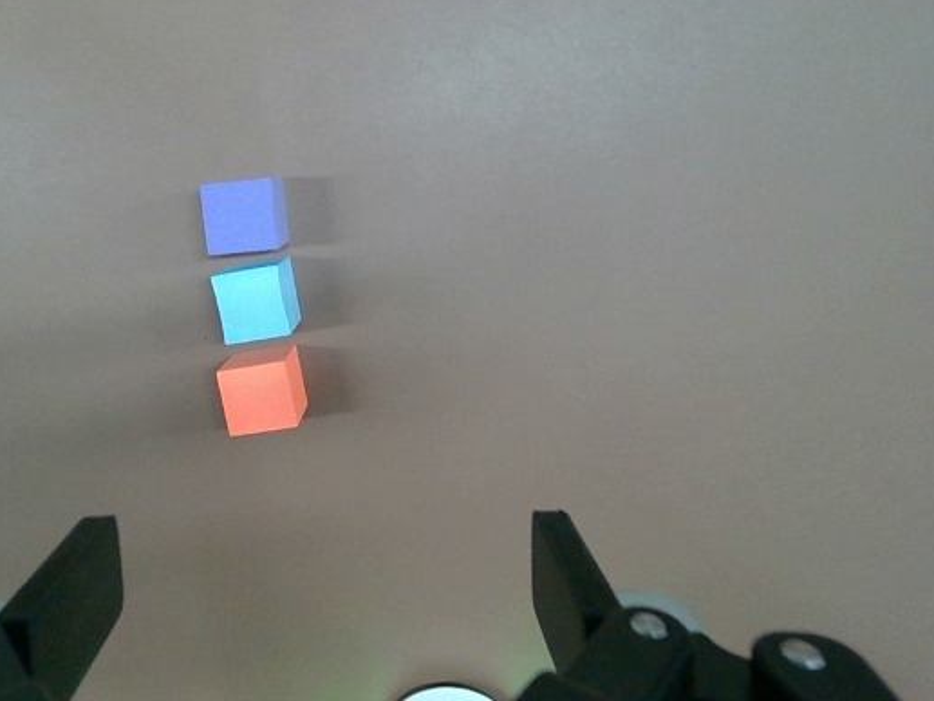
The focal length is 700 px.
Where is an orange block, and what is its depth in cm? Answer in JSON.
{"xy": [262, 383], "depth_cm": 60.7}
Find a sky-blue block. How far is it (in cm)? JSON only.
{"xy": [257, 302], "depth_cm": 59.6}
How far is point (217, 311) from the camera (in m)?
0.66
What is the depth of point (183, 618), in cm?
71.9
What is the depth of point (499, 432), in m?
0.67
